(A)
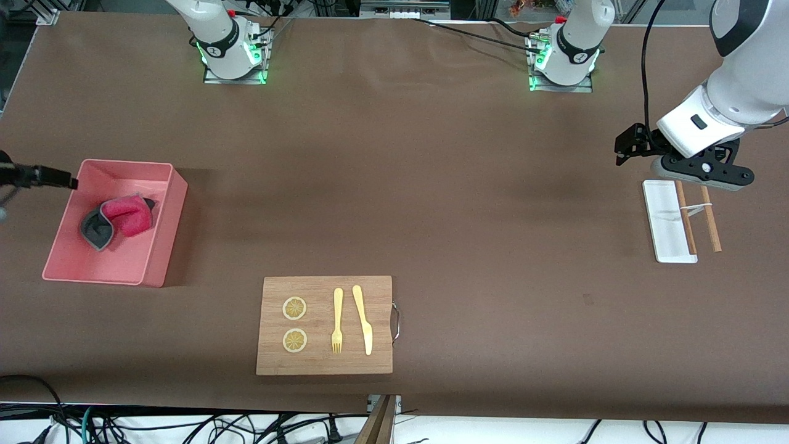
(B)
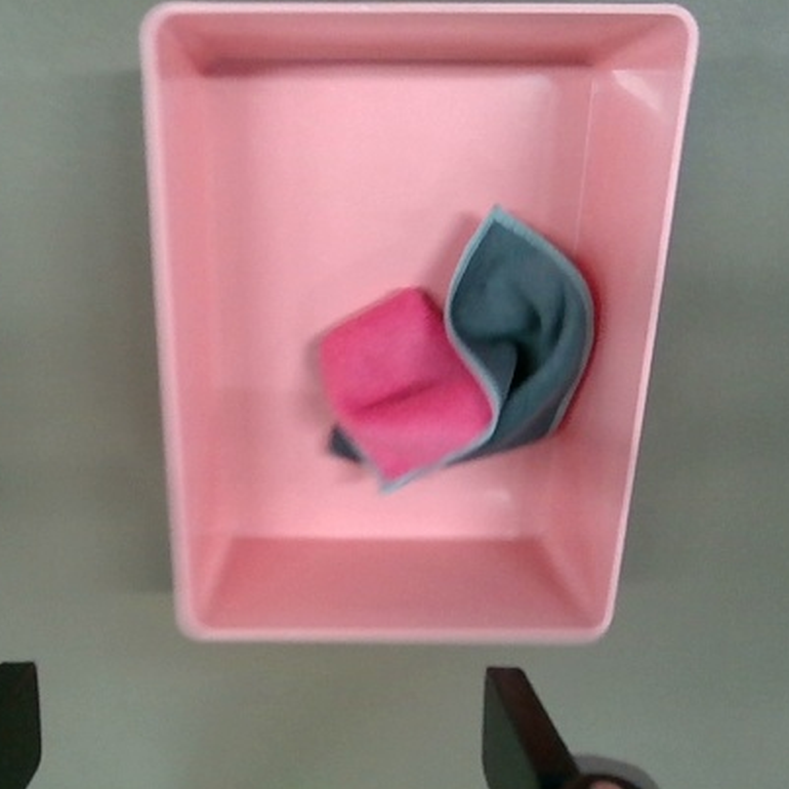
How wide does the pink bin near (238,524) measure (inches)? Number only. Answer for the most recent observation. 9.7
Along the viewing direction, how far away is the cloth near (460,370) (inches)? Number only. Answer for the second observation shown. 17.9
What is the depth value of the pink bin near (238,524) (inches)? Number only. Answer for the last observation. 20.1
